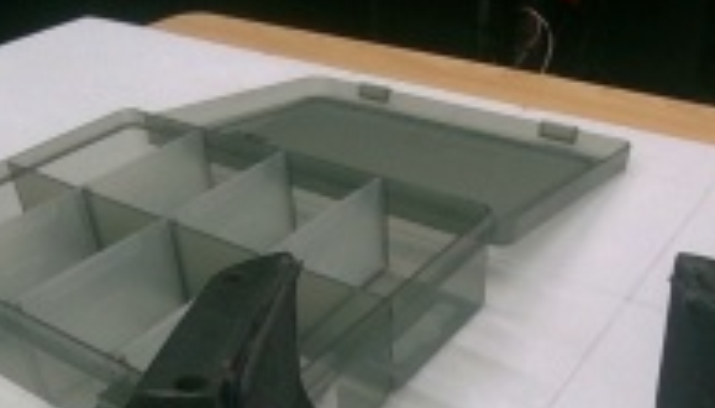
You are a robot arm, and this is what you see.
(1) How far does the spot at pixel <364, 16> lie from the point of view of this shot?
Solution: Relative to the camera, the spot at pixel <364, 16> sits at a depth of 1693 mm.
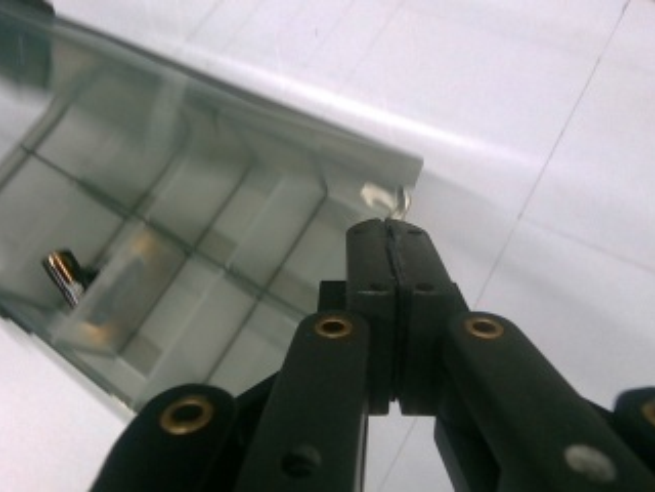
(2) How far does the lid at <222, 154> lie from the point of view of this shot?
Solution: Relative to the camera, the lid at <222, 154> sits at a depth of 250 mm.
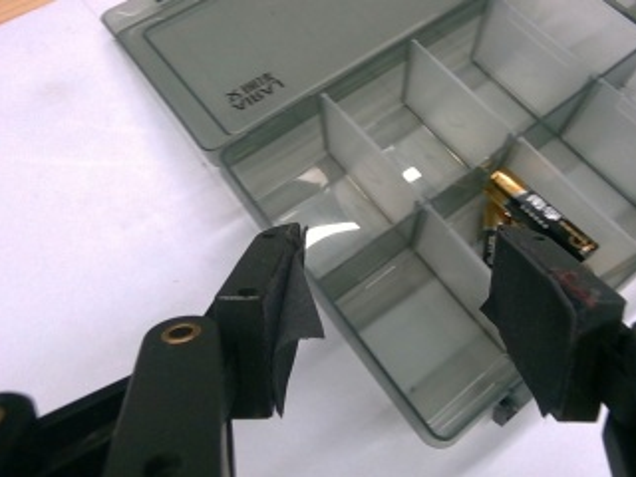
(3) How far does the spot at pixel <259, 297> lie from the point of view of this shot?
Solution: Relative to the camera, the spot at pixel <259, 297> sits at a depth of 74 mm.
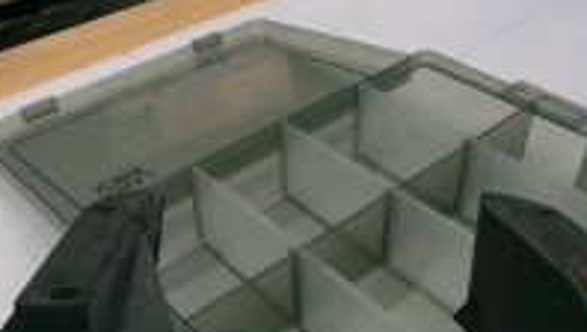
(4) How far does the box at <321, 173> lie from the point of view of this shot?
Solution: Relative to the camera, the box at <321, 173> sits at a depth of 278 mm.
